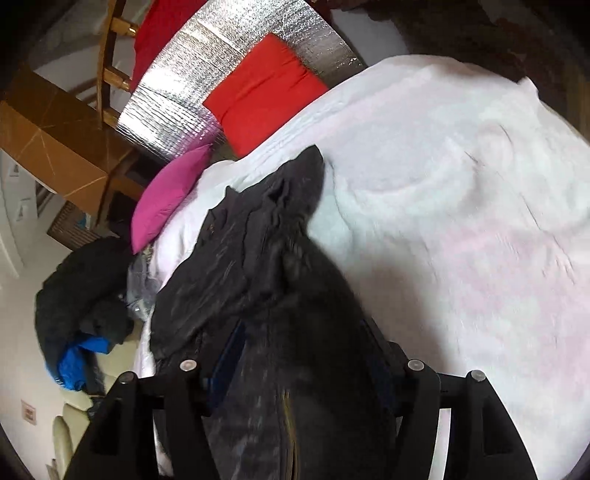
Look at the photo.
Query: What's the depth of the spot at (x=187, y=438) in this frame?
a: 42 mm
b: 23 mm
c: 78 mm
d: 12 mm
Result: a
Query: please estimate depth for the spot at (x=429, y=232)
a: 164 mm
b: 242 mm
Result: a
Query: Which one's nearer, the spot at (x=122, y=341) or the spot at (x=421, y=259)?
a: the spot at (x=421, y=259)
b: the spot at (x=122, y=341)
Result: a
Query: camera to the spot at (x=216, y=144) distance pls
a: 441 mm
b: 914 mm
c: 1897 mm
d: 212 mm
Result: b
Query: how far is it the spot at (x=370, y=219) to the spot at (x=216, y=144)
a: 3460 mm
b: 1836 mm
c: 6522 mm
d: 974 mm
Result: d
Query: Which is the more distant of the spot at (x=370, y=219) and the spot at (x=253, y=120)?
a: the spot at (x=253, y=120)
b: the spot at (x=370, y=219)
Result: a
